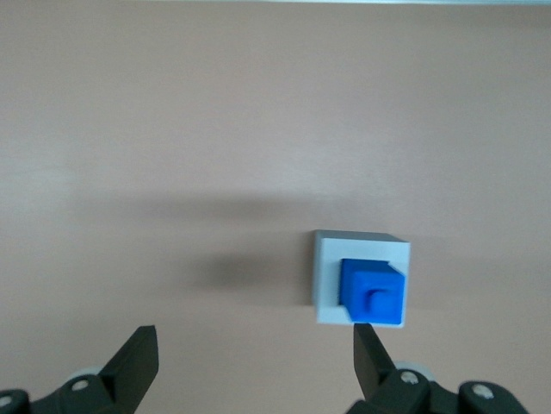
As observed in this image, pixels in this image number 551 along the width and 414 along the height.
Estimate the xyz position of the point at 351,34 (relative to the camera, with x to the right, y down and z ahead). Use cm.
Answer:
(9.0, -21.5, 41.1)

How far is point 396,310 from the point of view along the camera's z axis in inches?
11.27

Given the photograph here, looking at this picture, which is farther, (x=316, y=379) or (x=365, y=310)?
(x=316, y=379)

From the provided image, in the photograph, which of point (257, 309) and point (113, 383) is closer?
point (113, 383)

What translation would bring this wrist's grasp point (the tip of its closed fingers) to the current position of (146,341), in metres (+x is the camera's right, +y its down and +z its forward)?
(-0.042, -0.001, -0.026)

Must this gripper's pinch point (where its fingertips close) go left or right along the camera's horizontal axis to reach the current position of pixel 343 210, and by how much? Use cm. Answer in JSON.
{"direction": "right", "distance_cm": 9.1}

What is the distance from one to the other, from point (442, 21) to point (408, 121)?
0.423 feet

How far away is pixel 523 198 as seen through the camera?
0.417m

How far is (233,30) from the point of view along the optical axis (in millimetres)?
413

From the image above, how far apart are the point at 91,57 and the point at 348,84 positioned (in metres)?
0.328

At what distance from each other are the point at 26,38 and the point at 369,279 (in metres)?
0.505

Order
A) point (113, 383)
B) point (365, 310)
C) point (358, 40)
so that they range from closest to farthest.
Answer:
1. point (113, 383)
2. point (365, 310)
3. point (358, 40)

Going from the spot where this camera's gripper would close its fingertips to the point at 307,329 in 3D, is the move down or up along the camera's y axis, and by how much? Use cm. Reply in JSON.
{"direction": "down", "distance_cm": 10.5}

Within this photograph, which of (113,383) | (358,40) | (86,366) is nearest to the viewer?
(113,383)

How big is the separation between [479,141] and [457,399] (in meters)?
0.404

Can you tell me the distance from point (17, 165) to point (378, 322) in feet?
1.560

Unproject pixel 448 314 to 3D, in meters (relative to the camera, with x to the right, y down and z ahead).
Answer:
(0.220, 0.138, 0.427)

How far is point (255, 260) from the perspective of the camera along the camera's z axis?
42.9cm

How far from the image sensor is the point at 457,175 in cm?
41.8

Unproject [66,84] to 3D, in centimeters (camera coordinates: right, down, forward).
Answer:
(-27.3, -15.7, 42.1)

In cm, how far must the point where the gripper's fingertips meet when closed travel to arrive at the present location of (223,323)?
30.3

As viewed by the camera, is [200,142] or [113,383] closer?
[113,383]

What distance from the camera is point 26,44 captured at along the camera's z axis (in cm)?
41.9

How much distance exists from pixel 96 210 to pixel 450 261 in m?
0.462

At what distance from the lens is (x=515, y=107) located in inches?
16.20

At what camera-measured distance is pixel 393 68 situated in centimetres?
41.2

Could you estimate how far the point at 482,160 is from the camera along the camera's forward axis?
0.416 meters
